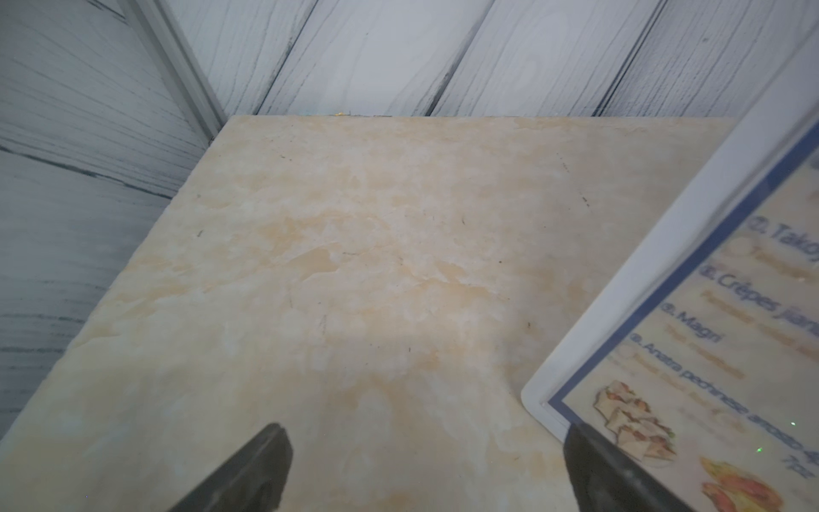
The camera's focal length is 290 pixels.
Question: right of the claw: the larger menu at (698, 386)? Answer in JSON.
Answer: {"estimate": true}

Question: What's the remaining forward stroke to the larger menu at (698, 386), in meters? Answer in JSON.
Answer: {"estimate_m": 0.012}

